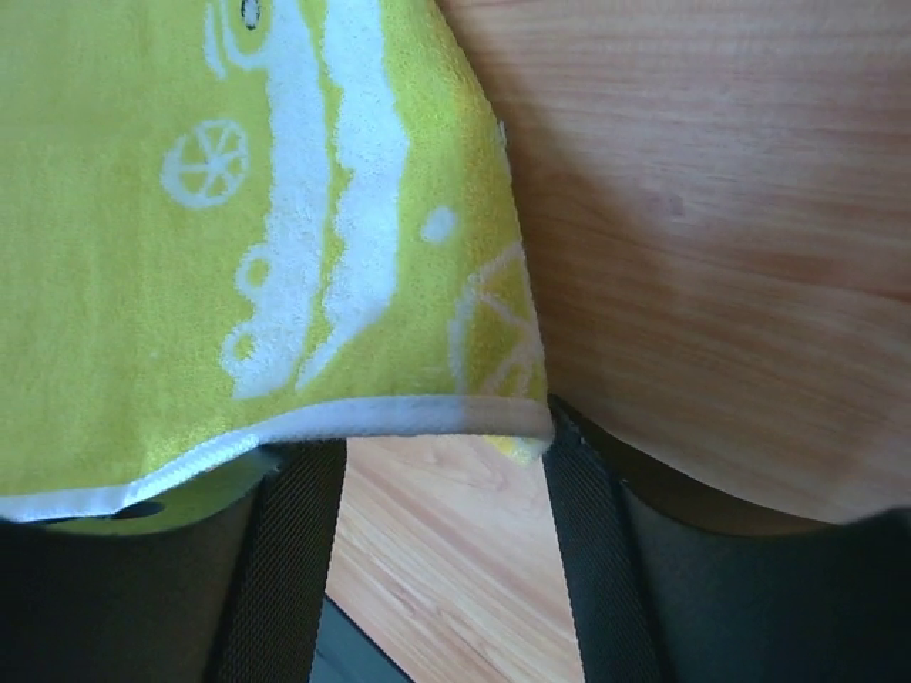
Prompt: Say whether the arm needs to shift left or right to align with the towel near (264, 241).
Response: left

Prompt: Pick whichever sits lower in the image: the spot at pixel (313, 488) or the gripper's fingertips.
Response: the spot at pixel (313, 488)

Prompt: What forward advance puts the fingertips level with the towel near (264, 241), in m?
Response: 0.036

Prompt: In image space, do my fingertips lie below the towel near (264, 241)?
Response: yes

